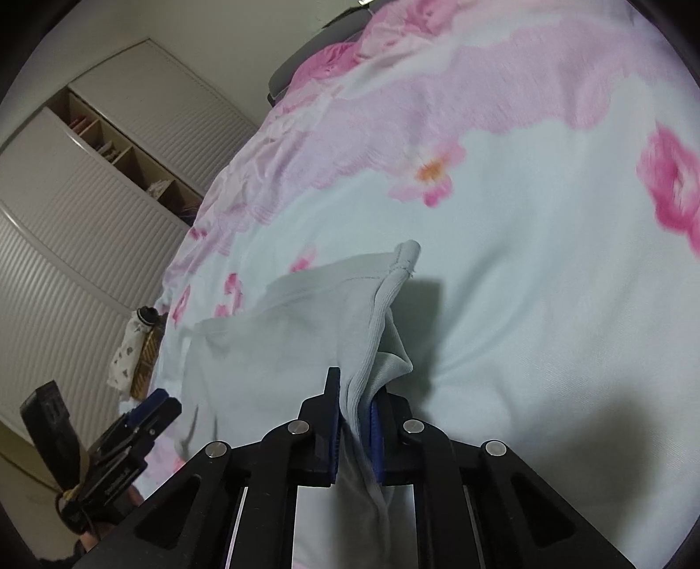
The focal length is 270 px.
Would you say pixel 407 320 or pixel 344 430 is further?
pixel 407 320

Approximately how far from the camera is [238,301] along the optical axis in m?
0.264

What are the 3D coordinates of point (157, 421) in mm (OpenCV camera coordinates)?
(-156, 106, 156)

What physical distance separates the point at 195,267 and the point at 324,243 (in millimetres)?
360

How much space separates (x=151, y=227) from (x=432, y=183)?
168.3 centimetres

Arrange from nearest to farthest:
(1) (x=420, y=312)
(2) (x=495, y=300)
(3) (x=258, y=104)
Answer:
1. (2) (x=495, y=300)
2. (1) (x=420, y=312)
3. (3) (x=258, y=104)

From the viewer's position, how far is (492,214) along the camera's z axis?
0.125 meters

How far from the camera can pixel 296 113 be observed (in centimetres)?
50.1

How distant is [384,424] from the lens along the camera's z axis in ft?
0.260

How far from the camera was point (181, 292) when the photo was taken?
41.5cm

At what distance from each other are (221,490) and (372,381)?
72 mm

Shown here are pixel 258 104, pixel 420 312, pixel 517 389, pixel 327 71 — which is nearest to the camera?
pixel 517 389

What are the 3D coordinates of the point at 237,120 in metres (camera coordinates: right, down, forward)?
(-0.948, -1.400, 1.856)

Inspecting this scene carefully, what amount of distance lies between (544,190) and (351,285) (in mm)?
120

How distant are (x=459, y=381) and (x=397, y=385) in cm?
3.1

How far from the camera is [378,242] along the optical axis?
162mm

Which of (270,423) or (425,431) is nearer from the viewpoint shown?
(425,431)

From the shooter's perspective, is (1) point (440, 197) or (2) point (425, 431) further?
(1) point (440, 197)

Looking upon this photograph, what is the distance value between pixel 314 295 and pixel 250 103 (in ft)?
7.933

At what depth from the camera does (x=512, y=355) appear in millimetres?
92

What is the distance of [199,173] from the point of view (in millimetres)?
1557

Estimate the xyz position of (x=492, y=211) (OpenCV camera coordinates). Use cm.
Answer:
(7.5, -4.0, 12.6)

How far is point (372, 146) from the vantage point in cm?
20.1
